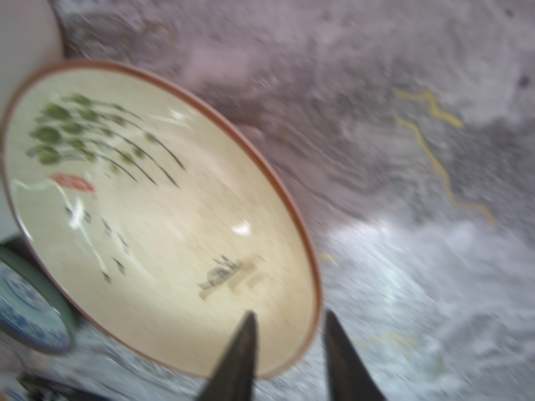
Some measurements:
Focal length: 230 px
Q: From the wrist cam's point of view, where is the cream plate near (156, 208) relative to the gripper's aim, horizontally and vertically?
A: 7.8 centimeters left, 2.0 centimeters up.
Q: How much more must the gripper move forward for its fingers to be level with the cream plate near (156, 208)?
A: 5.7 centimeters.
